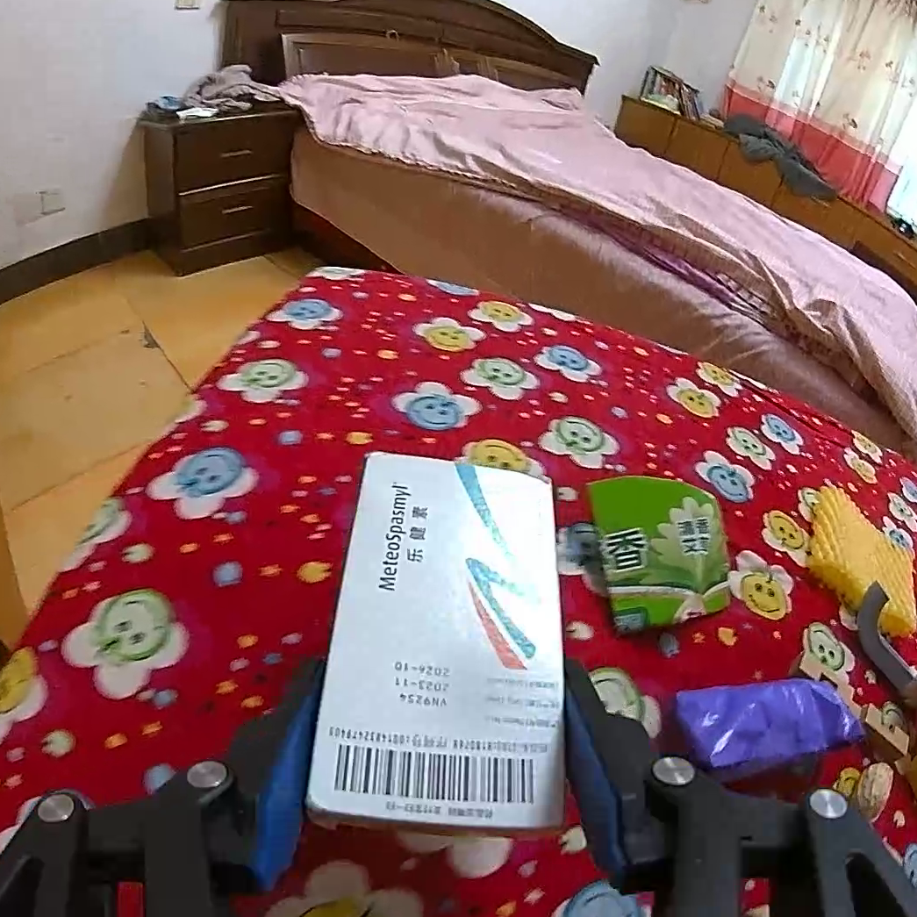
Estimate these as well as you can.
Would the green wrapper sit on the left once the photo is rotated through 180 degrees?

yes

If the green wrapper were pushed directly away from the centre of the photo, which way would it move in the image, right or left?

right

